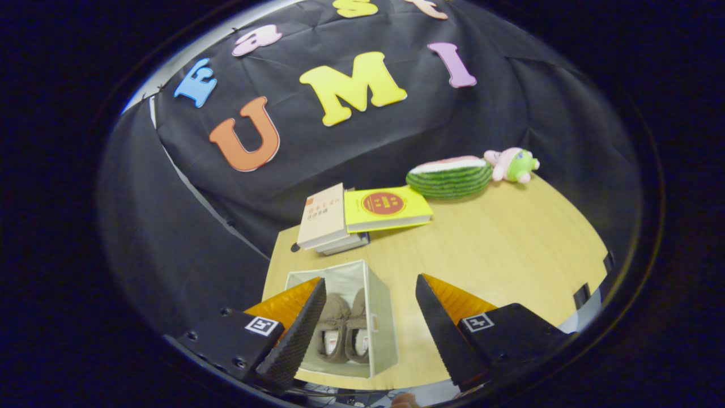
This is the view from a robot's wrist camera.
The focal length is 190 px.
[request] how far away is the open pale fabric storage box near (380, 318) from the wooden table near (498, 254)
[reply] Approximately 34.0cm.
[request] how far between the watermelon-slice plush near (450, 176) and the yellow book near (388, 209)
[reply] Approximately 23.1cm.
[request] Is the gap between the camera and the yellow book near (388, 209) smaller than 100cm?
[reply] Yes.
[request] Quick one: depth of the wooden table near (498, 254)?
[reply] Approximately 37.9cm.
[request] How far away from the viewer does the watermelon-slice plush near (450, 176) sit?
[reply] Approximately 53.4cm.
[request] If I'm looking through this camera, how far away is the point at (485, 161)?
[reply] Approximately 54.8cm.
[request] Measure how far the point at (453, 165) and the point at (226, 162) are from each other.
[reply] Approximately 99.1cm.
